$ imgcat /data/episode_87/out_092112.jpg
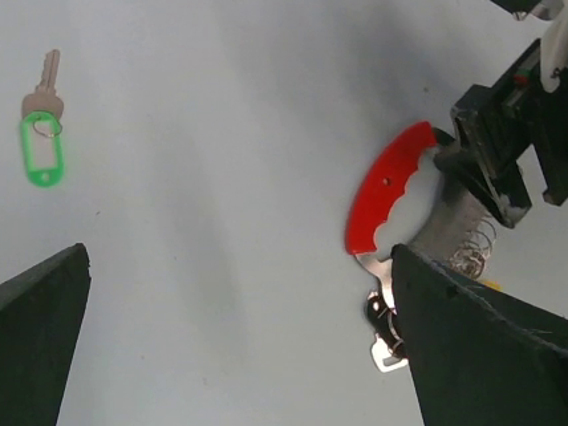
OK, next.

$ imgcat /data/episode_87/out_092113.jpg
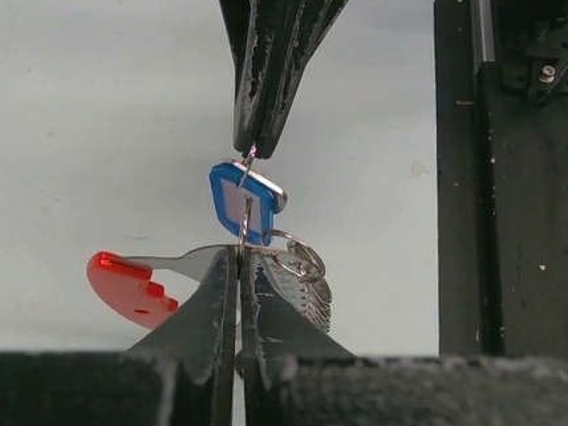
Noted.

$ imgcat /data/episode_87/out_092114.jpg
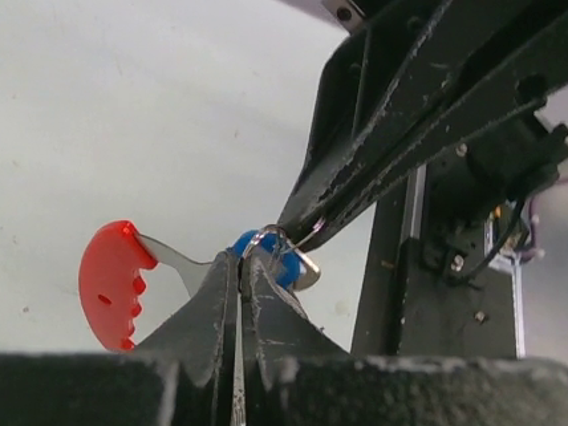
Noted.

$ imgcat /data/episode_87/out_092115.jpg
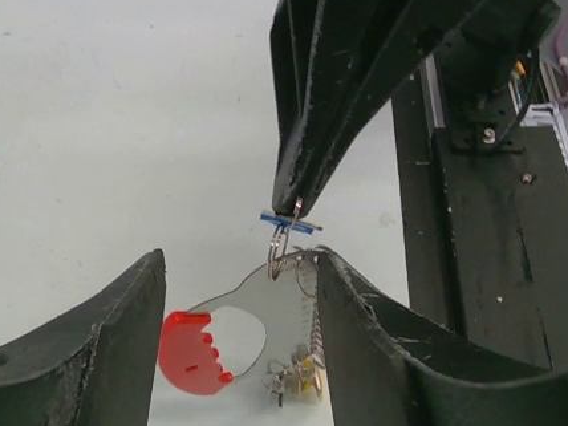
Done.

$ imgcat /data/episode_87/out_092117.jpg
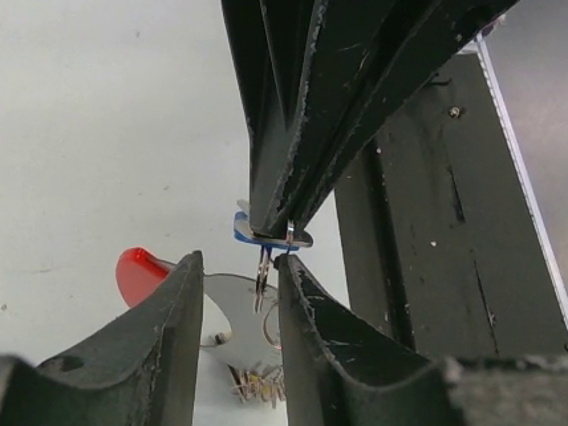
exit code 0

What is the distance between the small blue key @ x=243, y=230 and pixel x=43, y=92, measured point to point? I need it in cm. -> ~34.7 cm
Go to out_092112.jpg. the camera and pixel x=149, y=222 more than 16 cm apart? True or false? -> True.
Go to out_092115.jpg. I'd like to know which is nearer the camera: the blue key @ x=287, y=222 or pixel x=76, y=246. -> Looks like the blue key @ x=287, y=222.
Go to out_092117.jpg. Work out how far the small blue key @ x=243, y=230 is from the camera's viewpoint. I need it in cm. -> 17.4 cm or so.
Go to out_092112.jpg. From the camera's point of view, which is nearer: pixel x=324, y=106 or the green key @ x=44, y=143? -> The nearer one is the green key @ x=44, y=143.
